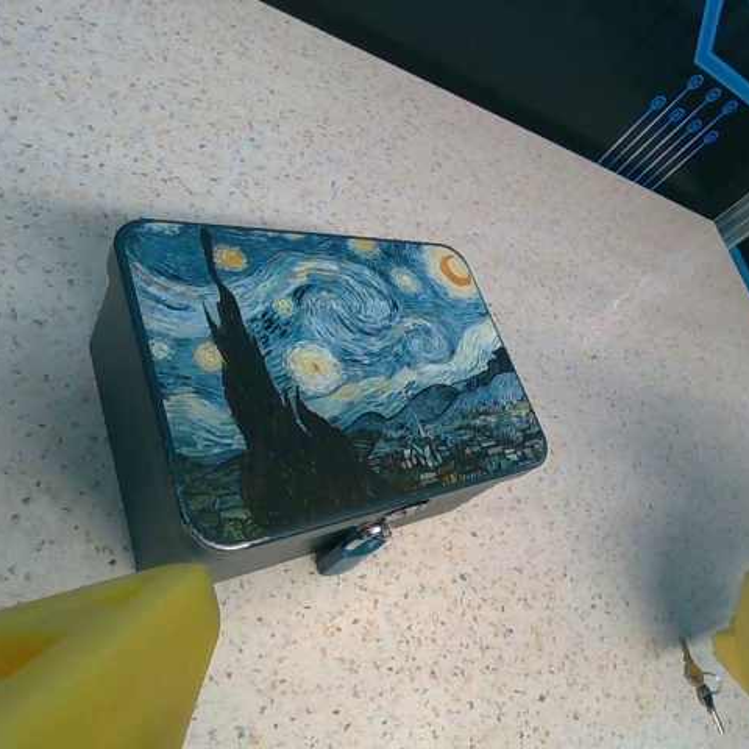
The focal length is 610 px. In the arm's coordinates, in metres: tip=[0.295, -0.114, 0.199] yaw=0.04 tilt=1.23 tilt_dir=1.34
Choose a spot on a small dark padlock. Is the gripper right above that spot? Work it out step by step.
Small dark padlock: pixel (353, 546)
Going straight down, the gripper lands at: (158, 731)
Error right in the picture ≈ 0.052 m
Error up in the picture ≈ 0.071 m
Picture right, in the arm's axes = (cos(yaw), sin(yaw)) = (cos(0.04), sin(0.04)) = (0.999, 0.040)
Picture up, in the arm's axes = (-sin(yaw), cos(yaw)) = (-0.040, 0.999)
Move = error right * picture right + error up * picture up = 0.052 * (0.999, 0.040) + 0.071 * (-0.040, 0.999) = (0.049, 0.073) m
Target = tip + move = (0.295, -0.114) + (0.049, 0.073) = (0.344, -0.041) m
Distance to move = sqrt(0.049^2 + 0.073^2) = 0.088 m
Lined up (within 0.02 m)? 0.088 >= 0.02, so no
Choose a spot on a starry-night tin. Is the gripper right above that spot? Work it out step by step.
Starry-night tin: pixel (319, 383)
Going straight down, the gripper lands at: (158, 731)
Error right in the picture ≈ 0.006 m
Error up in the picture ≈ 0.112 m
Picture right, in the arm's axes = (cos(yaw), sin(yaw)) = (cos(0.04), sin(0.04)) = (0.999, 0.040)
Picture up, in the arm's axes = (-sin(yaw), cos(yaw)) = (-0.040, 0.999)
Move = error right * picture right + error up * picture up = 0.006 * (0.999, 0.040) + 0.112 * (-0.040, 0.999) = (0.002, 0.112) m
Target = tip + move = (0.295, -0.114) + (0.002, 0.112) = (0.297, -0.002) m
Distance to move = sqrt(0.002^2 + 0.112^2) = 0.112 m
Lined up (within 0.02 m)? 0.112 >= 0.02, so no
